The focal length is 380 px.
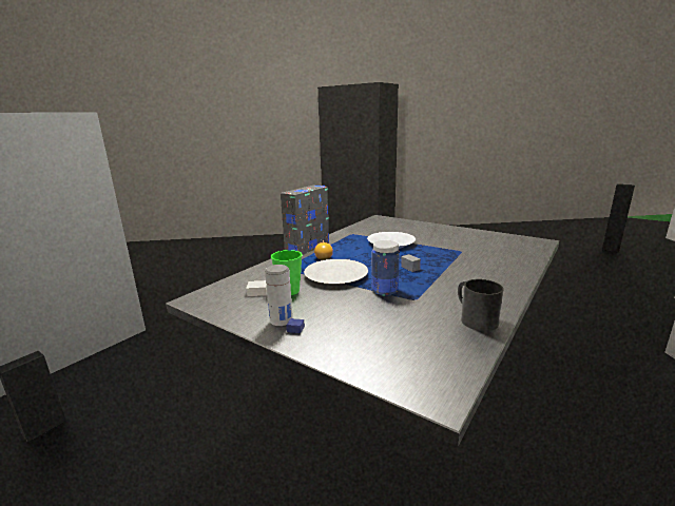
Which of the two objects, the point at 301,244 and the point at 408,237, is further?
the point at 408,237

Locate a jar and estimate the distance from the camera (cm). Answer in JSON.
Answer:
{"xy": [385, 268], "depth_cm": 96.5}

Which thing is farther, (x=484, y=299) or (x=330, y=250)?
(x=330, y=250)

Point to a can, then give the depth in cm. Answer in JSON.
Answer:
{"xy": [278, 294], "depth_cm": 83.3}

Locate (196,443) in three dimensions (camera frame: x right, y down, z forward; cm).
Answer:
(-55.3, 74.8, 149.9)

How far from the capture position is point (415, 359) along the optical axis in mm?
736

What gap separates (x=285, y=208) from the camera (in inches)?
49.83

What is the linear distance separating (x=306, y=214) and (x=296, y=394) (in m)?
0.908

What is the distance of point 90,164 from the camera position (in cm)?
191.0

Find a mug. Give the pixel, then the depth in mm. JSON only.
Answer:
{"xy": [481, 305], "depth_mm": 808}

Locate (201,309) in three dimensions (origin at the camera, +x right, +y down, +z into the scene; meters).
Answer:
(-0.339, 0.141, 0.954)

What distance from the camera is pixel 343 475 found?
4.418 ft

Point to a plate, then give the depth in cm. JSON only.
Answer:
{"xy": [393, 236], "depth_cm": 144.4}

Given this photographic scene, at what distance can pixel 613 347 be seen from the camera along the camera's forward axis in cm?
203.1

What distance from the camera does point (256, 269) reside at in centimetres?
119.7

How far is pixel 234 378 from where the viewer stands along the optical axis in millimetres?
1863

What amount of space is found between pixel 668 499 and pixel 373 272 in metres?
1.256

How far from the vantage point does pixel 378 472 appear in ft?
4.446

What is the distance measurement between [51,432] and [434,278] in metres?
1.668

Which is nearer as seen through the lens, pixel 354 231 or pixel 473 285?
pixel 473 285

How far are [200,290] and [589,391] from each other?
1729 mm
